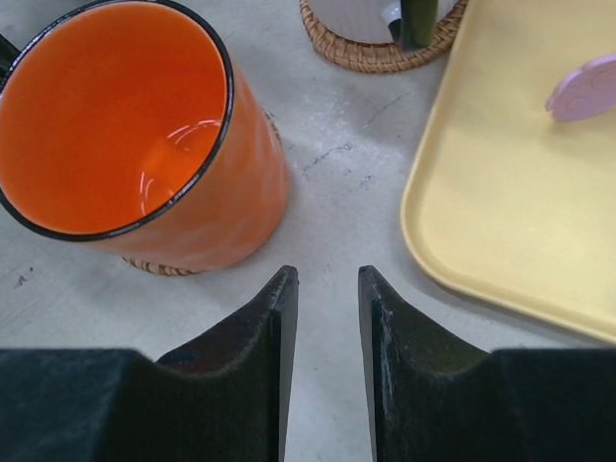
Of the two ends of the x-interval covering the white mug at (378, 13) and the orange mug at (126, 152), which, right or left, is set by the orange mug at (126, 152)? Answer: left
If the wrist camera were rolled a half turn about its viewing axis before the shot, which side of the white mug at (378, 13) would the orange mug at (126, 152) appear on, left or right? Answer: right
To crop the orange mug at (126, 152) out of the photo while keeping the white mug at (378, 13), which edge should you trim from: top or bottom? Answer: bottom
